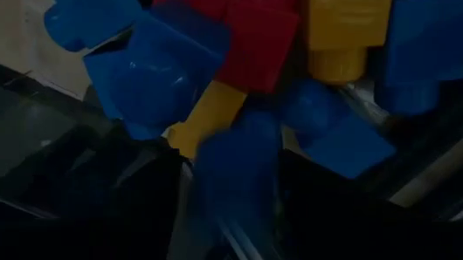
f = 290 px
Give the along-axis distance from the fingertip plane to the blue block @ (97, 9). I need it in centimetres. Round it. 4 cm
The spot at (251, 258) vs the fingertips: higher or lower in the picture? lower
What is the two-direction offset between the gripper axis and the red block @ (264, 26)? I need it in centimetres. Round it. right: 2 cm, up: 5 cm
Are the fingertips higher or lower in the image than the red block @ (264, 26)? lower
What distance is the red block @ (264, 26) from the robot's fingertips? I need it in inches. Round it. 2 in
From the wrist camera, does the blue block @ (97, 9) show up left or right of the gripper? left
